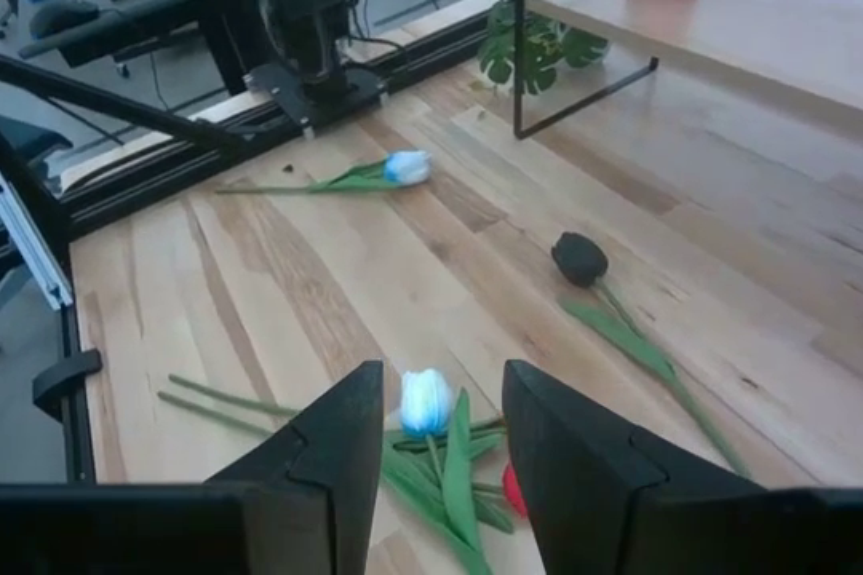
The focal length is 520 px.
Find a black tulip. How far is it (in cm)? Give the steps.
Pixel: (579, 257)
Opposite edges: (559, 239), (596, 277)
Apparent size = sqrt((596 - 559)**2 + (277 - 239)**2) = 53 px
True size ~ 4.1 cm
Distance from the camera = focal length * true size / apparent size = 520 * 4.1 / 53 = 40.2 cm
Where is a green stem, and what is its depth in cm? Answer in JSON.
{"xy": [167, 396], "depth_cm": 42.2}
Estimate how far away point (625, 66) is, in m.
0.612
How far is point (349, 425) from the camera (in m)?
0.074
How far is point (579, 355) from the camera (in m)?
0.375
